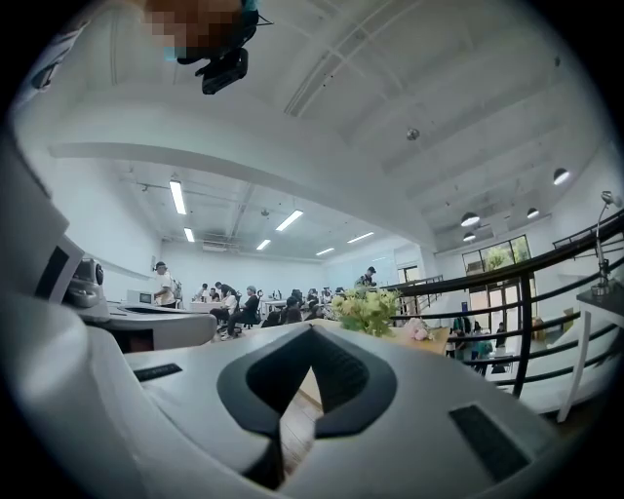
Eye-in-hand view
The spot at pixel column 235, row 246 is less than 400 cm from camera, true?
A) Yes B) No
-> B
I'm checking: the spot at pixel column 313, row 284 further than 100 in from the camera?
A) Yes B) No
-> A
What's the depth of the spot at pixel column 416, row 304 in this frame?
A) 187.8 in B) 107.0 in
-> B
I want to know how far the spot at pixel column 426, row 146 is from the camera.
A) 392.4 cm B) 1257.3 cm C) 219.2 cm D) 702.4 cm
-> C
